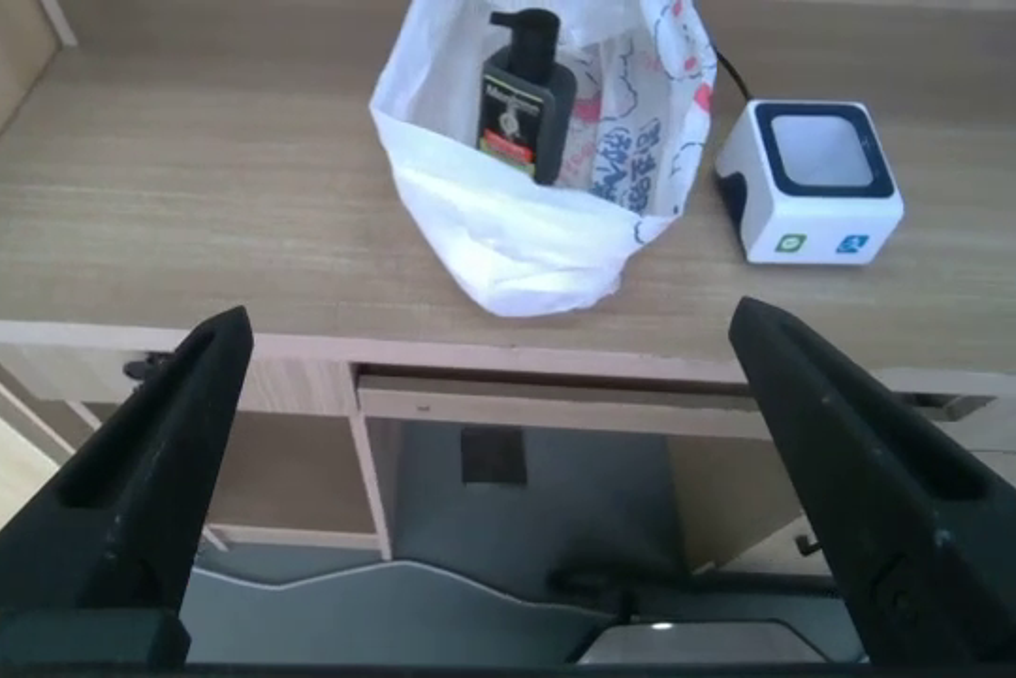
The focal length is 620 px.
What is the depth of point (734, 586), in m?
0.99
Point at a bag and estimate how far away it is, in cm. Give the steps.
Position in the image: (533, 243)
Edge pixels: (390, 158), (700, 158)
Size in pixels = 700 - 390 = 310 px
Real size ≈ 20.9 cm
Distance = focal length × real size / size in pixels = 620 × 20.9 / 310 = 41.8 cm
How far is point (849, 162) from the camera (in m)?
0.44
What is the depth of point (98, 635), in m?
0.06
